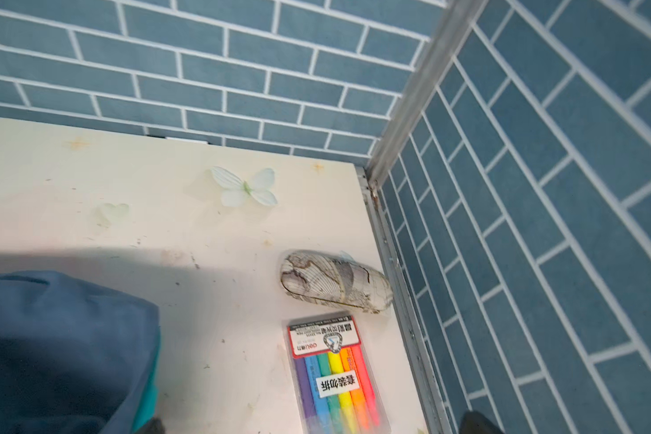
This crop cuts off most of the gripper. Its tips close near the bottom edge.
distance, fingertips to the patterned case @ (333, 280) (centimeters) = 30.6
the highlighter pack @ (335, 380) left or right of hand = right
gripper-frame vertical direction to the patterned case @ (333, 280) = down
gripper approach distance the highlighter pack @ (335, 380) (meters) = 0.195
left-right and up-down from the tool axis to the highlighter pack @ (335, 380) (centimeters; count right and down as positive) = 3.1, 19.5
